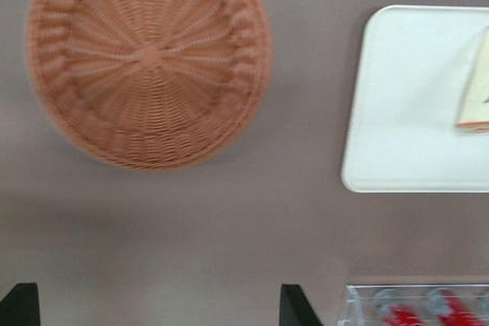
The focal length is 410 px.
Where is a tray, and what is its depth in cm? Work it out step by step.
Pixel: (405, 147)
Edges: (435, 6), (435, 191)
Apparent size = 191 - 6 = 185 px
Real size ~ 27.0 cm
Distance = focal length * real size / apparent size = 410 * 27.0 / 185 = 59.8 cm
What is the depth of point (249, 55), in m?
0.512
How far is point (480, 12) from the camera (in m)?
0.541
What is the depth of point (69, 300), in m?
0.664
